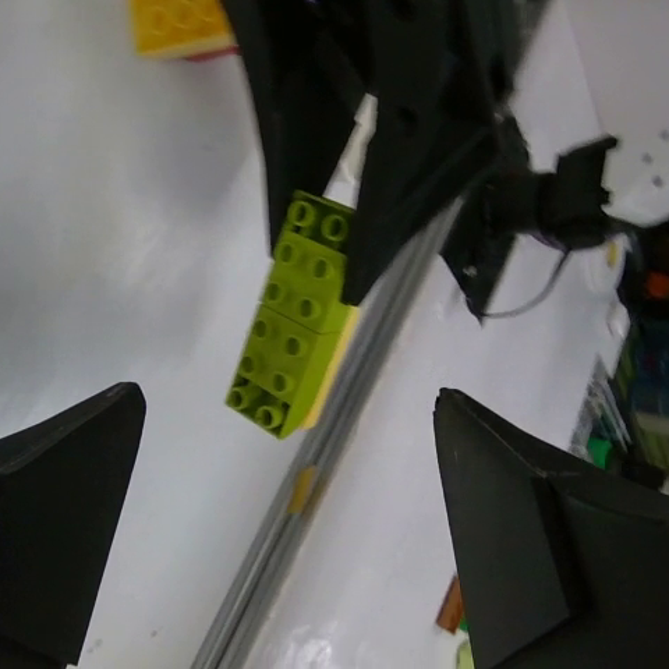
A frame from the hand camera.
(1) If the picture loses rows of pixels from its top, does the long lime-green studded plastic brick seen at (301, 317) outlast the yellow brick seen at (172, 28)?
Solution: yes
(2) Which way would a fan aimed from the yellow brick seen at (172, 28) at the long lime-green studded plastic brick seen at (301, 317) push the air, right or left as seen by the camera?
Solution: right
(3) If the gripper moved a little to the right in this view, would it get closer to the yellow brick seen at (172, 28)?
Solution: no
